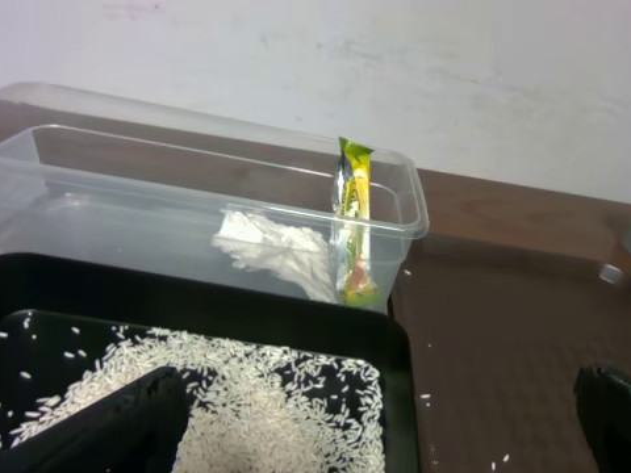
<question>What's the remaining forward stroke to the black tray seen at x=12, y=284?
(A) 25.2 centimeters (B) 15.2 centimeters</question>
<answer>B</answer>
<question>What is the lateral distance, with direction, from the gripper tips to the black tray?
(A) 22.9 centimeters left (B) 22.9 centimeters right</question>
<answer>A</answer>
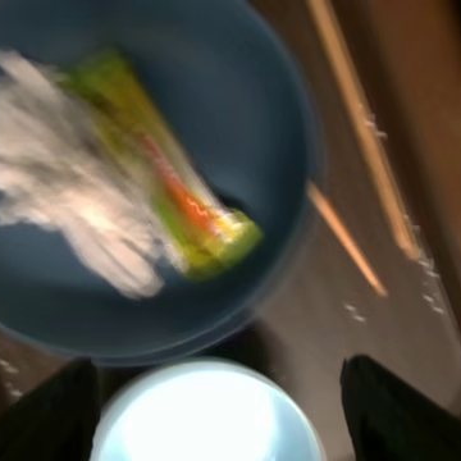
<question>What's the remaining forward stroke to the blue plate seen at x=204, y=50?
(A) 144.0 centimeters (B) 36.5 centimeters (C) 72.5 centimeters (D) 18.3 centimeters</question>
<answer>D</answer>
<question>What is the lateral distance, with direction, from the gripper tips to the blue plate seen at x=204, y=50? Report lengths in cm.</question>
<answer>0.7 centimeters left</answer>
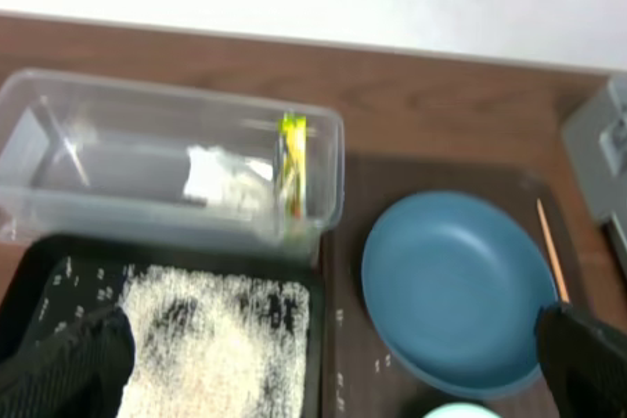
<question>What's the remaining forward stroke to the black tray seen at x=21, y=327?
(A) 4.4 centimeters (B) 21.1 centimeters (C) 46.3 centimeters (D) 9.6 centimeters</question>
<answer>B</answer>
<question>What is the lateral distance, with direction, from the gripper tips to the blue plate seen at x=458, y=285?
(A) 13.6 centimeters left (B) 13.6 centimeters right</question>
<answer>B</answer>
